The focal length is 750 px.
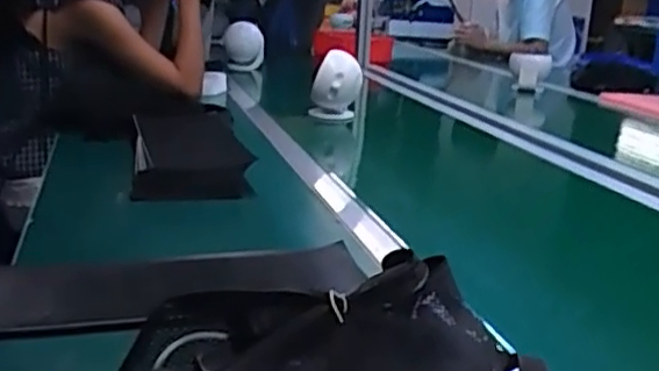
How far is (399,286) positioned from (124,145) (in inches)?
30.54

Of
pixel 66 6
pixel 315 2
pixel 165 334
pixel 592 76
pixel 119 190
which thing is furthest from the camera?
pixel 315 2

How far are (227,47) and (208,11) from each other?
688 mm

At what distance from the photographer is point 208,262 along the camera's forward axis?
0.729m

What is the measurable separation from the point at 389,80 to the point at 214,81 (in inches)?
24.38

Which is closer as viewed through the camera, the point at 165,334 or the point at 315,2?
the point at 165,334

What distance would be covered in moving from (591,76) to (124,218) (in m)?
1.671

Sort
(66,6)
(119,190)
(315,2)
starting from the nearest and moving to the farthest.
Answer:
(119,190) → (66,6) → (315,2)

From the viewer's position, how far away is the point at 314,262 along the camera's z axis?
30.18 inches

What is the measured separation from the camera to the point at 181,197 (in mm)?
960

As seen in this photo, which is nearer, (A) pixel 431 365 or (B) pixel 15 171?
(A) pixel 431 365

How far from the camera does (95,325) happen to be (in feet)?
1.962

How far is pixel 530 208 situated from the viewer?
183.0cm

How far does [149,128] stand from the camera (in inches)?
50.11

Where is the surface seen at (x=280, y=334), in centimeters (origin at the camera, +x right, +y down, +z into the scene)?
(-3.0, 9.2, 46.0)

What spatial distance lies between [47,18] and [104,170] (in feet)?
1.985

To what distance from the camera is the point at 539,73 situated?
2123 mm

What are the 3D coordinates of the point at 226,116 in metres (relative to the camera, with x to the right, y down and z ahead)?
(-0.191, -0.126, 1.393)

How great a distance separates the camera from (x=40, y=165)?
1523 mm

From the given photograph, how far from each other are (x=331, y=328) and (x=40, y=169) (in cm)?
121.2

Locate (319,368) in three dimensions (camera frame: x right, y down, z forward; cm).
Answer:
(-0.6, 11.2, 46.0)

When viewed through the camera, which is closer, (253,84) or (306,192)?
(306,192)

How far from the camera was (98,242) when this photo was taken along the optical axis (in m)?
1.014
